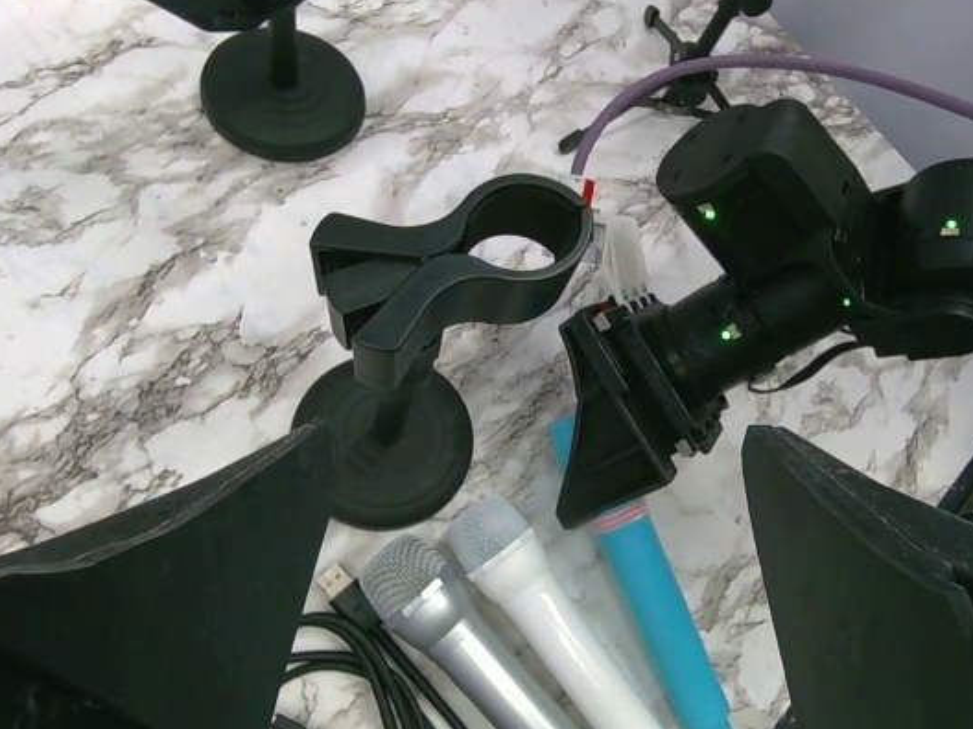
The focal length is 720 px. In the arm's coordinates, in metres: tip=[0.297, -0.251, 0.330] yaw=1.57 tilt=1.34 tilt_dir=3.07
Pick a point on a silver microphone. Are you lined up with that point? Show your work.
Silver microphone: pixel (413, 586)
Spot straight below the gripper: (408, 600)
Gap right in the picture ≈ 0.002 m
Gap up in the picture ≈ 0.007 m
Picture right, in the arm's axes = (cos(yaw), sin(yaw)) = (cos(1.57), sin(1.57)) = (0.001, 1.000)
Picture up, in the arm's axes = (-sin(yaw), cos(yaw)) = (-1.000, 0.001)
Move = gap right · picture right + gap up · picture up = 0.002 · (0.001, 1.000) + 0.007 · (-1.000, 0.001) = (-0.007, 0.002) m
New position = tip + move = (0.297, -0.251) + (-0.007, 0.002) = (0.290, -0.249) m
Distance to move = √((-0.007)² + 0.002²) = 0.007 m
Lined up (within 0.02 m)? 0.007 < 0.02, so yes
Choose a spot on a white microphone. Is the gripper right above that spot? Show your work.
White microphone: pixel (491, 538)
Spot straight below the gripper: (408, 600)
Gap right in the picture ≈ 0.043 m
Gap up in the picture ≈ 0.035 m
Picture right, in the arm's axes = (cos(yaw), sin(yaw)) = (cos(1.57), sin(1.57)) = (0.001, 1.000)
Picture up, in the arm's axes = (-sin(yaw), cos(yaw)) = (-1.000, 0.001)
Move = gap right · picture right + gap up · picture up = 0.043 · (0.001, 1.000) + 0.035 · (-1.000, 0.001) = (-0.035, 0.043) m
New position = tip + move = (0.297, -0.251) + (-0.035, 0.043) = (0.262, -0.208) m
Distance to move = √((-0.035)² + 0.043²) = 0.055 m
Lined up (within 0.02 m)? 0.055 ≥ 0.02, so no
